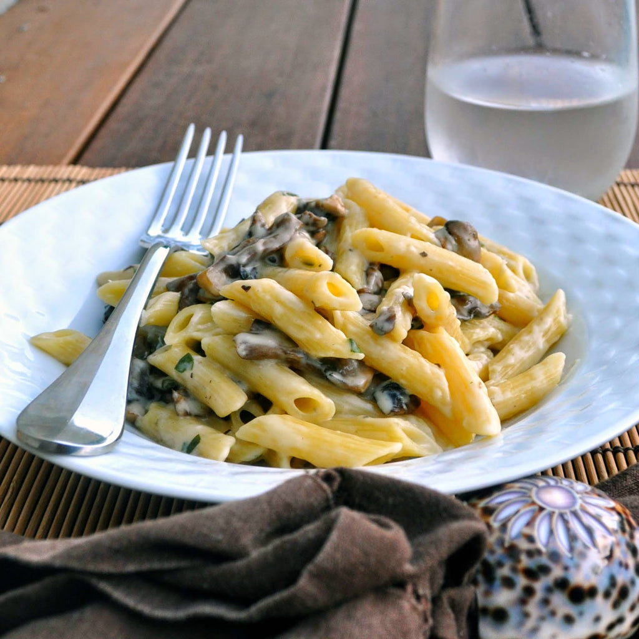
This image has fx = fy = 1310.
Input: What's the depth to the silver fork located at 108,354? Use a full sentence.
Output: The distance between the lens and the silver fork located at 108,354 is 44.4 centimetres.
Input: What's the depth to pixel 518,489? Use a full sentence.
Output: The distance between the lens and pixel 518,489 is 38.0 centimetres.
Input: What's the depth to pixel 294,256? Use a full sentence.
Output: The distance between the lens and pixel 294,256 is 47.7 centimetres.
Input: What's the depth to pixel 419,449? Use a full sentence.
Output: The distance between the lens and pixel 419,449 is 44.2 centimetres.
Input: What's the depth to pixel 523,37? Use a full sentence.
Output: The distance between the lens and pixel 523,37 is 60.9 centimetres.
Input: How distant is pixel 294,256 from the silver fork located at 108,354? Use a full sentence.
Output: As the crow flies, the silver fork located at 108,354 to pixel 294,256 is 7.8 centimetres.
